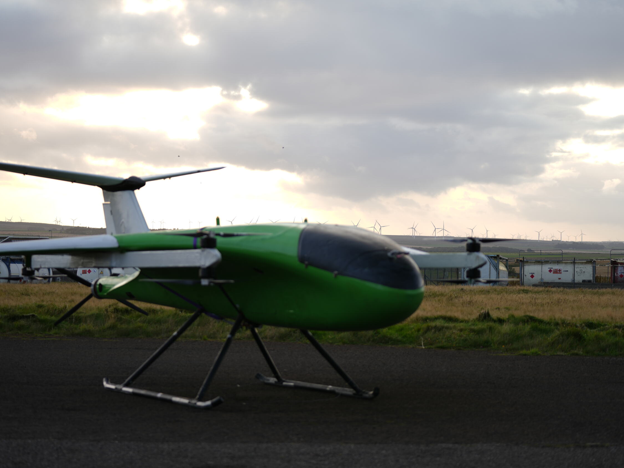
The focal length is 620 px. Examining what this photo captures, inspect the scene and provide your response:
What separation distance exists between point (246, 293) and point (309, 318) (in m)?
1.40

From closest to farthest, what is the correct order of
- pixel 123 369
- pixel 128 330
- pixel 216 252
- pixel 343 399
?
pixel 216 252, pixel 343 399, pixel 123 369, pixel 128 330

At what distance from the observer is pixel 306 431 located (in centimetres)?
914

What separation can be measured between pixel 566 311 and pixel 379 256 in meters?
21.9

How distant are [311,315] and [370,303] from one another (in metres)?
1.21

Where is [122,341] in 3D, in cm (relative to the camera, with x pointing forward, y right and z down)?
(1804, -546, 311)

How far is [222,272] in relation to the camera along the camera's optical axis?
11138mm

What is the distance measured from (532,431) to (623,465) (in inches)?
65.0

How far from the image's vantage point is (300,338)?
1860 centimetres

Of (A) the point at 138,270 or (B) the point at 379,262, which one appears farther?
(A) the point at 138,270

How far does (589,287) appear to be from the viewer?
52.9 metres

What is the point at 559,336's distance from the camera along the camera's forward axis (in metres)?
17.2

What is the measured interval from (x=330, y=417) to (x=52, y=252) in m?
5.28

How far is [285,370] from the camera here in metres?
14.1

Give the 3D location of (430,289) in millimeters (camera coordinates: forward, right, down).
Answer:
(45920, 8767, 4116)

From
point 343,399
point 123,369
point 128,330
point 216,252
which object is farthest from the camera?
point 128,330

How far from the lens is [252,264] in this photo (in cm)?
1059

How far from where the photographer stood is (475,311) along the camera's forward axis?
89.6ft

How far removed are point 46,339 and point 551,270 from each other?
50256mm

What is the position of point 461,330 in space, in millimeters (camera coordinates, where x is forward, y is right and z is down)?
(18815, 4538, 2950)

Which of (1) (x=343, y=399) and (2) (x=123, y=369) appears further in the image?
(2) (x=123, y=369)

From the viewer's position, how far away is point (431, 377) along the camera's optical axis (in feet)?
42.9

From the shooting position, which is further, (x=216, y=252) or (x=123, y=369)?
(x=123, y=369)
